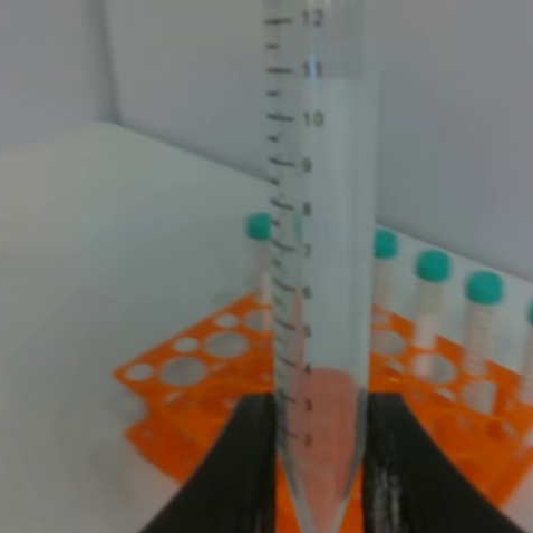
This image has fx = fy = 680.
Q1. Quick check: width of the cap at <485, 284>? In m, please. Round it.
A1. 0.02 meters

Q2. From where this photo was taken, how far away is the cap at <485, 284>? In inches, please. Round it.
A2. 17 inches

